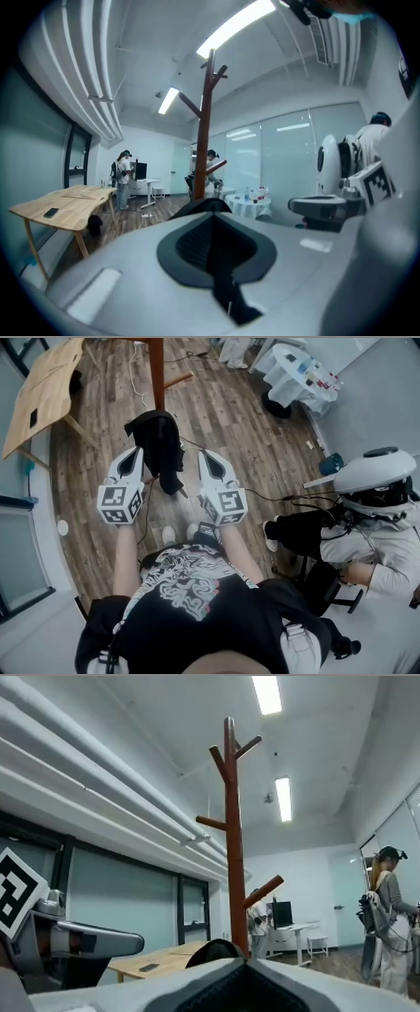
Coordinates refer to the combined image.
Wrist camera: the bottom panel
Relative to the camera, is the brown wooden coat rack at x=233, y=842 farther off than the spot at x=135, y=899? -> No.
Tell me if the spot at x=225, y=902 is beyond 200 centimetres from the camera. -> Yes.
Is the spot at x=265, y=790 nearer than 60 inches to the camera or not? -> No.
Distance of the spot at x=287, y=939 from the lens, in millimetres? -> Roughly 3213 millimetres from the viewpoint.
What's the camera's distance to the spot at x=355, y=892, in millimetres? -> 2901 millimetres, roughly.
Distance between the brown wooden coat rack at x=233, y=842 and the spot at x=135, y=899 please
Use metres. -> Approximately 2.112 metres.
